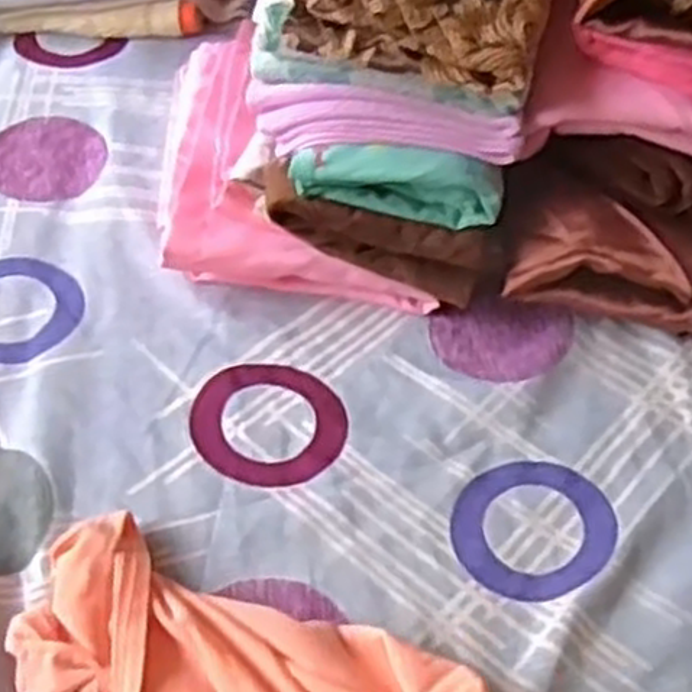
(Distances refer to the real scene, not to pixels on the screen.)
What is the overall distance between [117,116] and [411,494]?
38.6cm

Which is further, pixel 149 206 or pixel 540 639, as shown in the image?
pixel 149 206

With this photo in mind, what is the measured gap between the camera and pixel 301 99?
64.3 centimetres

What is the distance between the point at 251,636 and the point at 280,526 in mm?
76

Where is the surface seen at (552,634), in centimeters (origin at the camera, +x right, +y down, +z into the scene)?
(11.1, 15.5, 58.0)

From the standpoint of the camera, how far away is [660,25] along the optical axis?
605 mm

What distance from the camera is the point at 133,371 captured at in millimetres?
675

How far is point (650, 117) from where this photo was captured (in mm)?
631

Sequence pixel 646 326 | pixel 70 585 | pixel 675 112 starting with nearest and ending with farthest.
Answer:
pixel 70 585 → pixel 675 112 → pixel 646 326

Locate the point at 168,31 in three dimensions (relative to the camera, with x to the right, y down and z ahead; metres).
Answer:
(-0.146, -0.259, 0.867)

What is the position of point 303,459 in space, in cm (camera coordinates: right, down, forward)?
(-2.6, 6.8, 64.2)

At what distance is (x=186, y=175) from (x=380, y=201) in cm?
14.5

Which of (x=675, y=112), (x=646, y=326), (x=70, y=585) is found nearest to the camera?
(x=70, y=585)

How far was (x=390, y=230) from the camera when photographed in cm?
65.7

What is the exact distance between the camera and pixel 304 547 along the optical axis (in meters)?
0.607

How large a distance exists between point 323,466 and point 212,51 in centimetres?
35.8

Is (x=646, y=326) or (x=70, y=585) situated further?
(x=646, y=326)

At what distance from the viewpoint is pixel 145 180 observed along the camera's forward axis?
0.770 m

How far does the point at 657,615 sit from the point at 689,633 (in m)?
0.018

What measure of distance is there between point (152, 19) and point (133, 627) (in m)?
0.523

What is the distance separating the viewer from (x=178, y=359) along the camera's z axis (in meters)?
0.682

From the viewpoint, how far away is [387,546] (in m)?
0.610

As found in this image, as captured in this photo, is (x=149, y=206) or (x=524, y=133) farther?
(x=149, y=206)
